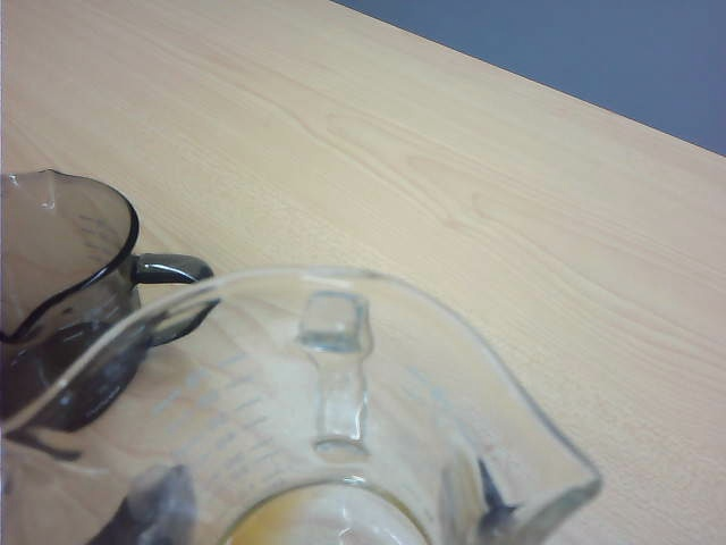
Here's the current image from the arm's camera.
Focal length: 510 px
Q: how about the point at (398, 239), is it farther than 10 centimeters from the camera
Reply YES or NO.
A: YES
Q: depth from camera for the point at (289, 167)
Answer in cm. Roughly is fine.
A: approximately 29 centimeters
Q: Along the optical axis, what's the offset from the point at (581, 366) to the point at (411, 232) in cm? Roughly is fine.
A: approximately 5 centimeters
Q: Give me the range from the camera to the point at (633, 293). Answer in cm. Roughly is fine.
A: approximately 26 centimeters
Q: Farther one, the point at (212, 190) or the point at (22, 34)?
A: the point at (22, 34)
Q: Based on this photo, what's the distance between the point at (411, 232) and the point at (633, 293) in cm? Roughly is fine.
A: approximately 11 centimeters
